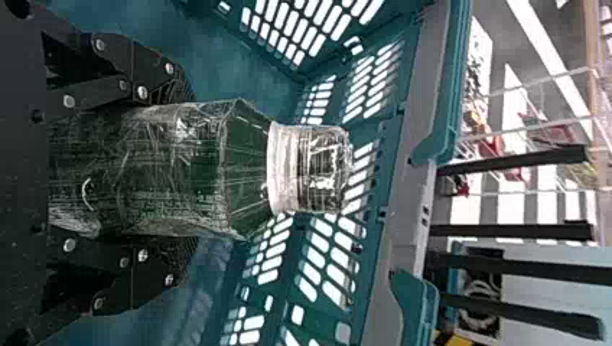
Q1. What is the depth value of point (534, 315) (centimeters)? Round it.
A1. 109cm

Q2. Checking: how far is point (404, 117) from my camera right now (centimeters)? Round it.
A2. 25cm

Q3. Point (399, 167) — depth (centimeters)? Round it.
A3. 24cm

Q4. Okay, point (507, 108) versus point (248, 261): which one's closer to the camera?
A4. Point (248, 261)

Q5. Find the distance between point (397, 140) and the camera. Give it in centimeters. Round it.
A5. 25cm

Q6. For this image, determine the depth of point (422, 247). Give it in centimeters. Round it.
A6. 20cm

